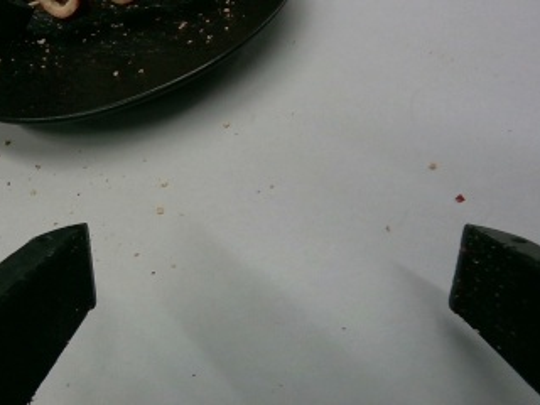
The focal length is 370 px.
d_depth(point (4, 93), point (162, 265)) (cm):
5
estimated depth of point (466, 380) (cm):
10
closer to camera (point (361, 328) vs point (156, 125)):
point (361, 328)
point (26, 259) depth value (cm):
7
